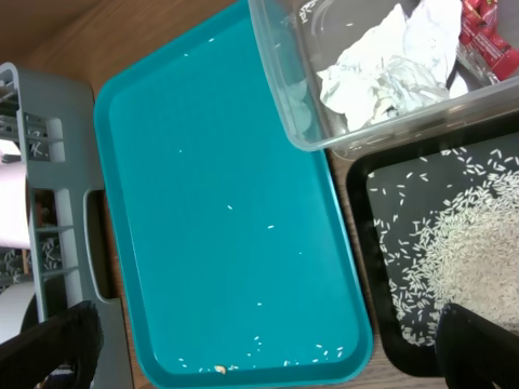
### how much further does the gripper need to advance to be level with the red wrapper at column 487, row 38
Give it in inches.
8.4 in ahead.

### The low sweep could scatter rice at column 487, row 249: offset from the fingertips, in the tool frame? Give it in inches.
You'd move 7.0 in to the right, 3.5 in down and 6.7 in forward.

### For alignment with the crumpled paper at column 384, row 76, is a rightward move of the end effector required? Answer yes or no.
yes

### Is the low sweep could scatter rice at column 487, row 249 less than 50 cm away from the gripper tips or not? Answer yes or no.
yes

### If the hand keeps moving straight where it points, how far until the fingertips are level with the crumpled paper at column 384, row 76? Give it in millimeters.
233 mm.

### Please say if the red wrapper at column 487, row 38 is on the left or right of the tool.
From what I can see, right.

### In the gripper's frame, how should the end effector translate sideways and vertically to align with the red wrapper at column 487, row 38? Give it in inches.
To center the red wrapper at column 487, row 38 on the tool axis, the gripper moves 6.4 in to the right and 2.7 in up.

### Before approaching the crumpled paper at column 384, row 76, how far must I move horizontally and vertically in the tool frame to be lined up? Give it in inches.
Aligning the claw with the crumpled paper at column 384, row 76 in the gripper's frame takes 3.8 in to the right and 1.5 in up.

